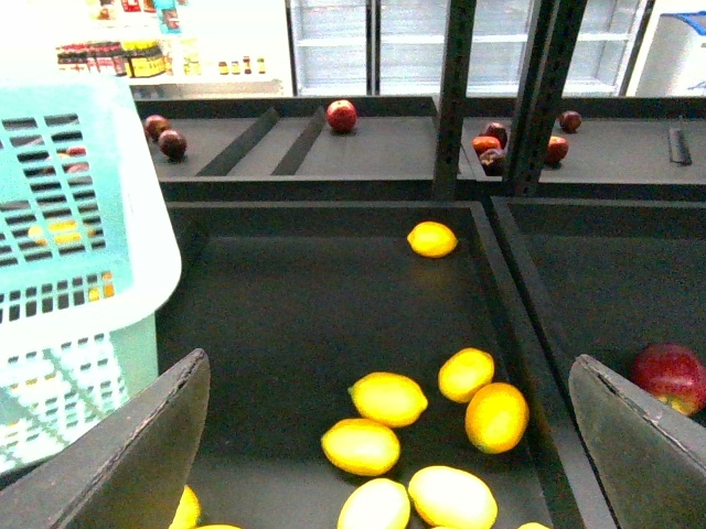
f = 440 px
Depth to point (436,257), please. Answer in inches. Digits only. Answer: 32.9
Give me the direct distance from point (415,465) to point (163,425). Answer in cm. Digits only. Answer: 46.0
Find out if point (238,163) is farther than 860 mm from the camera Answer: yes
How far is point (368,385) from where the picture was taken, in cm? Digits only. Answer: 53.2
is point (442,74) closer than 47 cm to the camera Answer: no
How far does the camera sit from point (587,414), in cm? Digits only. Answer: 9.4
